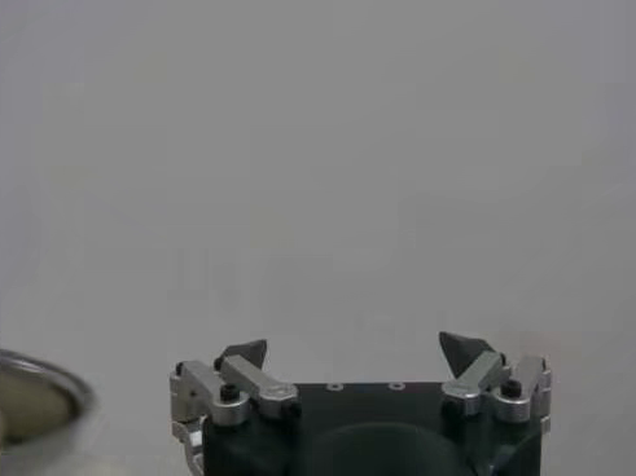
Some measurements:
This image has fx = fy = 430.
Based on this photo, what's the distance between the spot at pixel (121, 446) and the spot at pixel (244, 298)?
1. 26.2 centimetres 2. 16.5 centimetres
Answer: 1
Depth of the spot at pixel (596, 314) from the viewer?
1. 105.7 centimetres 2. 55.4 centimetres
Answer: 2
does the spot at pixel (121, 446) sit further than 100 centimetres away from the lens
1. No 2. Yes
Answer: 1
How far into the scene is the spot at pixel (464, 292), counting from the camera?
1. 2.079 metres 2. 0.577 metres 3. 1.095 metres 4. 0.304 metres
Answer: 2
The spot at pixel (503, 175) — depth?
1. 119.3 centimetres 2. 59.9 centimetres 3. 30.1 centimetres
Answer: 2
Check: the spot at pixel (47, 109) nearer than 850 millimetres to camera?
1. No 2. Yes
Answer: 2
